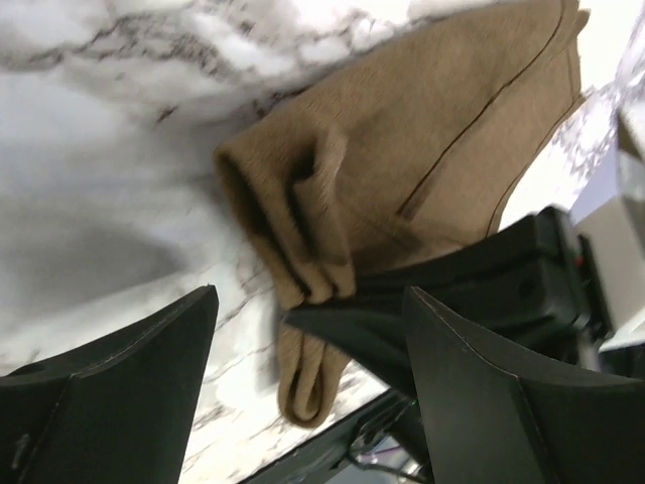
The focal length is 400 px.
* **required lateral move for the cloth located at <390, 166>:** Right.
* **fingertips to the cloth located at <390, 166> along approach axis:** 8 centimetres.
